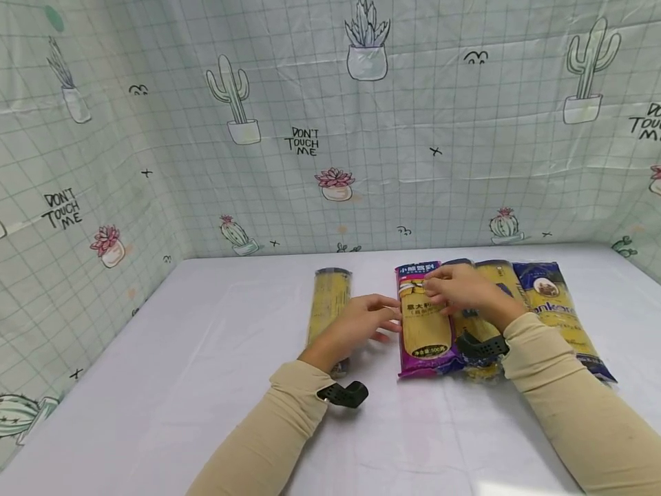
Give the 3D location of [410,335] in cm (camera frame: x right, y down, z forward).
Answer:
(12.7, 15.6, 53.5)

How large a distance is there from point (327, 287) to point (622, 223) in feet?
2.018

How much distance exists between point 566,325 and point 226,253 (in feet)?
2.343

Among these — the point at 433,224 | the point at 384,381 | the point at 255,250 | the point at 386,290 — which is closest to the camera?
the point at 384,381

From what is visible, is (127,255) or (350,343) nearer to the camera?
(350,343)

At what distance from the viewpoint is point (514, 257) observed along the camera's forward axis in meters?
0.713

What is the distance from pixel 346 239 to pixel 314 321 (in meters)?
0.284

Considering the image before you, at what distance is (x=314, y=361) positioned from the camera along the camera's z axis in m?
0.423

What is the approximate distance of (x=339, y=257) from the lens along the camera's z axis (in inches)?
31.79

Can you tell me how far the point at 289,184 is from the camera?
0.715 m

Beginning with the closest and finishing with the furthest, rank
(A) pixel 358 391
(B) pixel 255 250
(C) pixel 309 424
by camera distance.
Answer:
1. (C) pixel 309 424
2. (A) pixel 358 391
3. (B) pixel 255 250

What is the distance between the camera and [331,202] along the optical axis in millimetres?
740

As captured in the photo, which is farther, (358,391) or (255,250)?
(255,250)

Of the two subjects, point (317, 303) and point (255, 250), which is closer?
point (317, 303)

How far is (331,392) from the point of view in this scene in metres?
0.418

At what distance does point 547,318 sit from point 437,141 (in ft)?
1.273

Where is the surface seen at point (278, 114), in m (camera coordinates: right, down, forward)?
(-0.096, -0.276, 0.627)

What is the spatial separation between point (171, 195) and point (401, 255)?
540 millimetres

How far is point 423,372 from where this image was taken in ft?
1.584

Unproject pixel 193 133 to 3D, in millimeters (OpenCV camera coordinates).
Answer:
(-274, -256, 676)

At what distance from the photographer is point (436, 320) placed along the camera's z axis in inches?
21.83

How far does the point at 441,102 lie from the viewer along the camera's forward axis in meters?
0.582

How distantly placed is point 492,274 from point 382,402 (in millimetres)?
347
